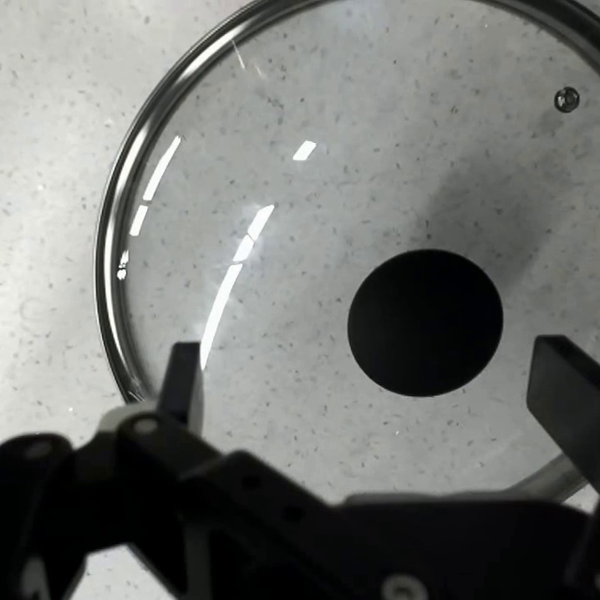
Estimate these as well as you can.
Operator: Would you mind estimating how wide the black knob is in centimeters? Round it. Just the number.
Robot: 6
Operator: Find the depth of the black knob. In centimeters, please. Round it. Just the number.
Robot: 23
